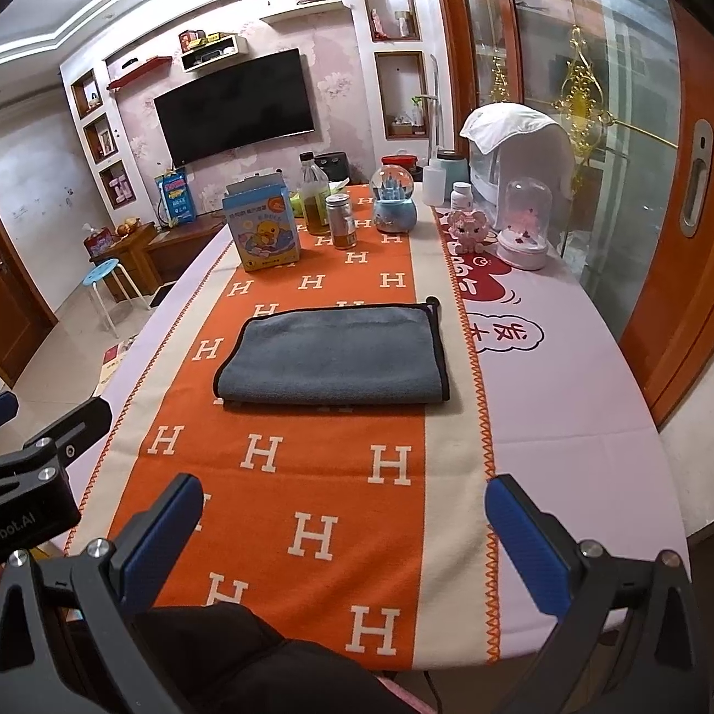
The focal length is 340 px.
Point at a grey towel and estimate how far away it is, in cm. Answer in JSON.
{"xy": [362, 353], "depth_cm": 44.5}
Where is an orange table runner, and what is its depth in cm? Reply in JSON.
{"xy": [341, 524], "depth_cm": 31.0}
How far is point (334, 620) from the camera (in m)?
0.245
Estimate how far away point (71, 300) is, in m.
2.605
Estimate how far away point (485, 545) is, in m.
0.270
